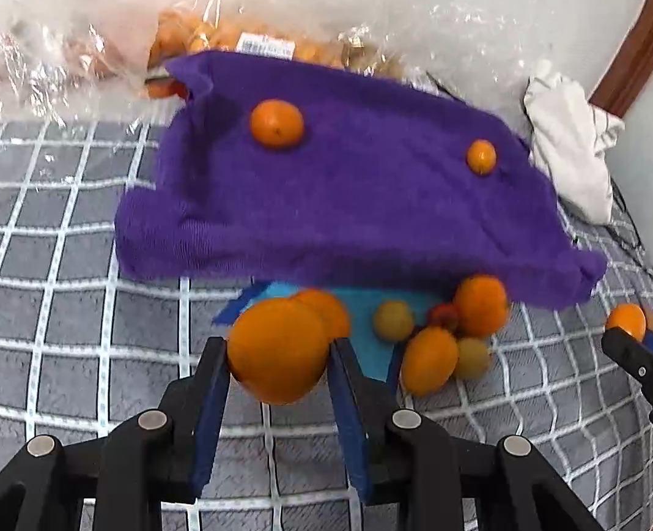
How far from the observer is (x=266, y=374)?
102 millimetres

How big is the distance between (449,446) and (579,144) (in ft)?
1.429

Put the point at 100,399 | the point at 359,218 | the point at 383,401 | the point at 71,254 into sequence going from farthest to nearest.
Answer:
the point at 359,218 > the point at 71,254 > the point at 100,399 > the point at 383,401

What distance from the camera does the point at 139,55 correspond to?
0.248 meters

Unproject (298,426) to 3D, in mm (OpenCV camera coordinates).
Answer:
(-12, 82, 180)

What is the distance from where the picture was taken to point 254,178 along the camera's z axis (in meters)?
0.255

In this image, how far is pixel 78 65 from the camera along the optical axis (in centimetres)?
22.4

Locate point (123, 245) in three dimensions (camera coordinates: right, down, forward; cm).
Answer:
(-10.7, -1.0, 17.8)

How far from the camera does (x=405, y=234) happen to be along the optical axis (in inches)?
10.67

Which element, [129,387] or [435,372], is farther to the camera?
[435,372]

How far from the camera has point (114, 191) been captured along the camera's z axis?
8.41 inches

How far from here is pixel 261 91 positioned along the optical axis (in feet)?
0.991

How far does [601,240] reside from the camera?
1.257 feet

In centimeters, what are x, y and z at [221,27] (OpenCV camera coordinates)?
(-9.9, -24.1, 31.5)

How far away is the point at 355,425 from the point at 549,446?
8.92 inches

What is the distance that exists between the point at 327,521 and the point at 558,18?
0.682 meters

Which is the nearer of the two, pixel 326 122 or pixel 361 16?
pixel 326 122

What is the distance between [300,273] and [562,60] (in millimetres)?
616

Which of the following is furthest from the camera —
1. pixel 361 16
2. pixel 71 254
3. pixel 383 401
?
pixel 361 16

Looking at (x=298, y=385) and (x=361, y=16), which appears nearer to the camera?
(x=298, y=385)

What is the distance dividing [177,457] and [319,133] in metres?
0.286

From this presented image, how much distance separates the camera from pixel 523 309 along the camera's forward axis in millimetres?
275

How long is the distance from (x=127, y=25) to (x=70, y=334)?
0.918 ft
